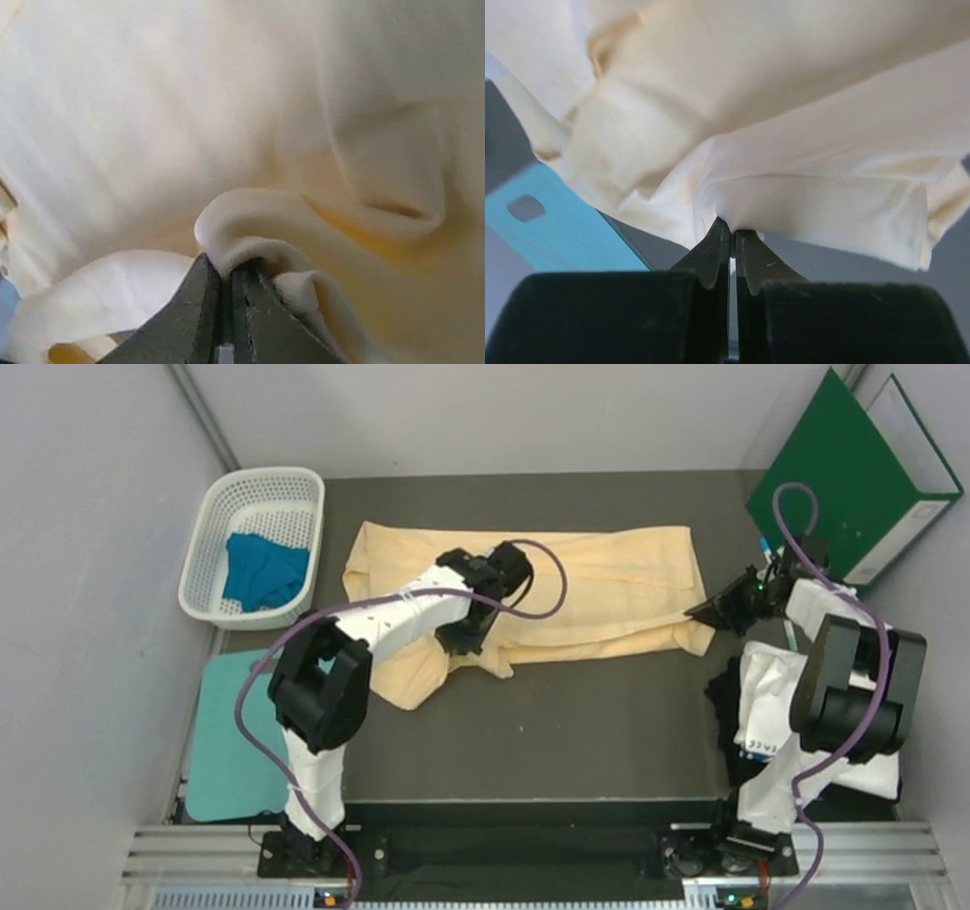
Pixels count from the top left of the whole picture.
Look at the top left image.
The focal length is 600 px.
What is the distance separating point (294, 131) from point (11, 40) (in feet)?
0.607

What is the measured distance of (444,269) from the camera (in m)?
0.158

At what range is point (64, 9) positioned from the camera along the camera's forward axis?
0.808 feet

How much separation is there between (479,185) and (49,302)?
336 millimetres

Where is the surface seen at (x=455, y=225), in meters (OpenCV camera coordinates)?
(0.056, 0.011, 0.157)

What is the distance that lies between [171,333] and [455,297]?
92mm

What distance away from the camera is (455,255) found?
0.518ft

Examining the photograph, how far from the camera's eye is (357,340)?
133 millimetres

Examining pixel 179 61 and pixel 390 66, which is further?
pixel 179 61

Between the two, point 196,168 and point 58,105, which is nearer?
point 196,168

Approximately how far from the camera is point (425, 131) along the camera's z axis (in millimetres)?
149

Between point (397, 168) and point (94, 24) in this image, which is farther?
point (94, 24)

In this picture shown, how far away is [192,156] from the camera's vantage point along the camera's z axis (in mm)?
243

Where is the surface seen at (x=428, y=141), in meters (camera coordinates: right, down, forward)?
(0.047, -0.010, 0.150)

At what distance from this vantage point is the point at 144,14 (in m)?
0.210

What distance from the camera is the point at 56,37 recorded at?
0.266 meters

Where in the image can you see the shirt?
(214, 43)
